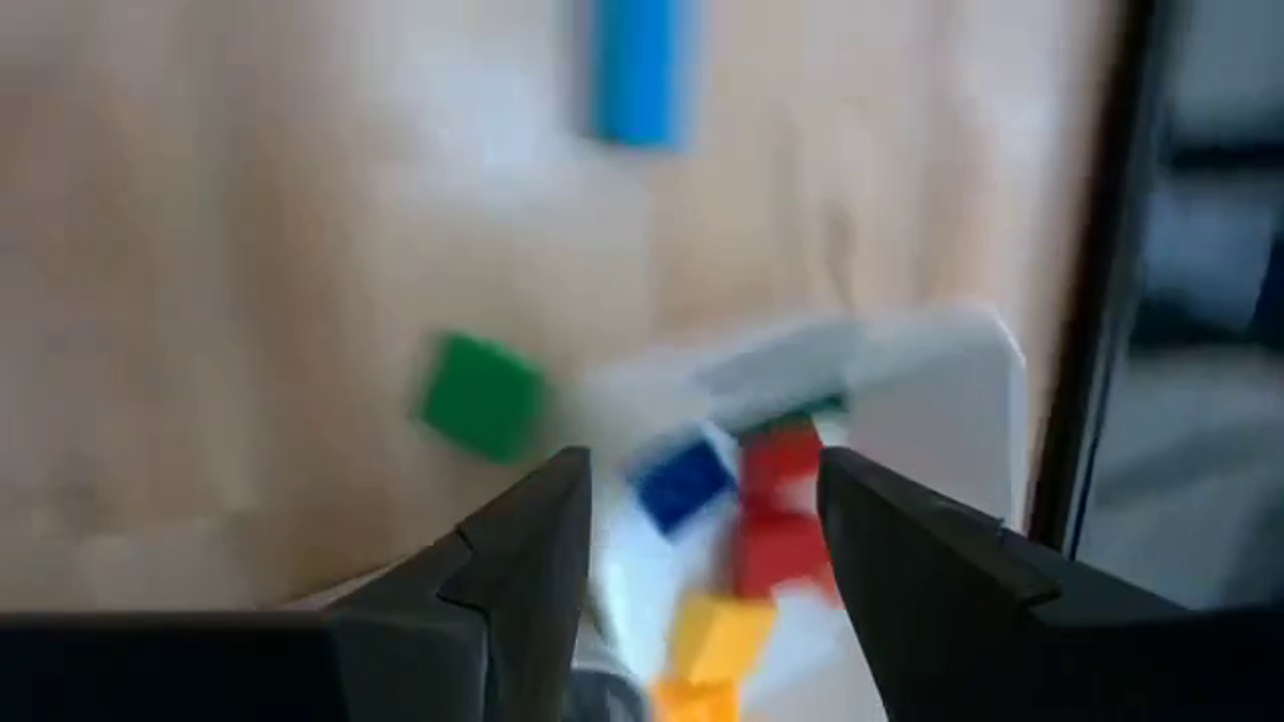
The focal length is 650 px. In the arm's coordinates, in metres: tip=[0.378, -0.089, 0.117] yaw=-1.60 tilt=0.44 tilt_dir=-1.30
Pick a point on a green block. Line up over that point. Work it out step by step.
Green block: pixel (484, 400)
Going straight down, the gripper lands at: (533, 344)
Offset right in the picture ≈ -0.017 m
Offset up in the picture ≈ -0.018 m
Picture right, in the arm's axes = (cos(yaw), sin(yaw)) = (cos(-1.60), sin(-1.60)) = (-0.029, -1.000)
Picture up, in the arm's axes = (-sin(yaw), cos(yaw)) = (1.000, -0.029)
Move = offset right × picture right + offset up × picture up = -0.017 × (-0.029, -1.000) + (-0.018) × (1.000, -0.029) = (-0.018, 0.018) m
Goal = tip + move = (0.378, -0.089) + (-0.018, 0.018) = (0.360, -0.071) m
Distance to move = √((-0.018)² + 0.018²) = 0.025 m
Lined up already (within 0.02 m)? 0.025 ≥ 0.02, so no
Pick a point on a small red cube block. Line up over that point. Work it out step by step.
Small red cube block: pixel (783, 552)
Going straight down, the gripper lands at: (533, 344)
Offset right in the picture ≈ 0.091 m
Offset up in the picture ≈ -0.087 m
Picture right, in the arm's axes = (cos(yaw), sin(yaw)) = (cos(-1.60), sin(-1.60)) = (-0.029, -1.000)
Picture up, in the arm's axes = (-sin(yaw), cos(yaw)) = (1.000, -0.029)
Move = offset right × picture right + offset up × picture up = 0.091 × (-0.029, -1.000) + (-0.087) × (1.000, -0.029) = (-0.090, -0.088) m
Goal = tip + move = (0.378, -0.089) + (-0.090, -0.088) = (0.288, -0.177) m
Distance to move = √((-0.090)² + (-0.088)²) = 0.126 m
Lined up already (within 0.02 m)? 0.126 ≥ 0.02, so no
